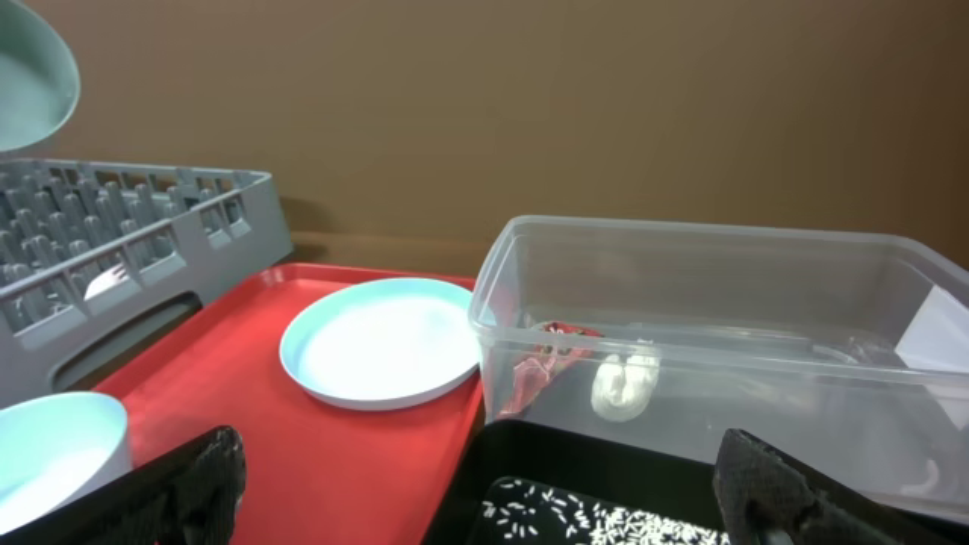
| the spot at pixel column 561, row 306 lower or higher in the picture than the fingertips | higher |
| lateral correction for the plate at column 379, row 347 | left |
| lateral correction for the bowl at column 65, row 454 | left |
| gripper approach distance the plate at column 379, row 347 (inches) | 11.7 |
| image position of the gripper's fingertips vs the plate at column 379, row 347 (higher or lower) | lower |
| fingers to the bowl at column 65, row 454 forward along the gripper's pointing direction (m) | 0.162 |
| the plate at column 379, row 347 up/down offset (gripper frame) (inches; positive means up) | -6.8 |
